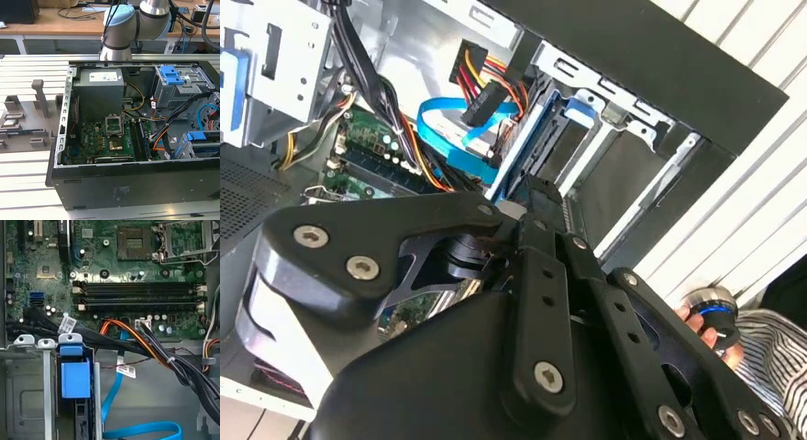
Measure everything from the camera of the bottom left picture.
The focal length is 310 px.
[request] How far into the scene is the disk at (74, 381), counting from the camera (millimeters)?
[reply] 223 mm
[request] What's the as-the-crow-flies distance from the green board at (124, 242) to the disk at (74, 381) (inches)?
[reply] 8.9 in
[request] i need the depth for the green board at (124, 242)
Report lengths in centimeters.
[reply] 39.1 cm
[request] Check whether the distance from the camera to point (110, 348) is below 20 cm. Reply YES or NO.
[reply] NO
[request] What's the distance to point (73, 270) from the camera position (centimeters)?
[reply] 37.9 cm
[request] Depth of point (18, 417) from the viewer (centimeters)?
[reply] 35.8 cm
